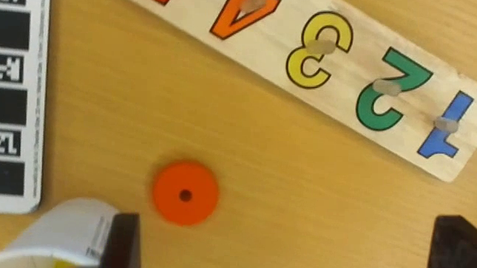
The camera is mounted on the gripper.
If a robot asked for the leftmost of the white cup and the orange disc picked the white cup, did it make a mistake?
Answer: no
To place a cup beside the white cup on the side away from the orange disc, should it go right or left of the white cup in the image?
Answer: left
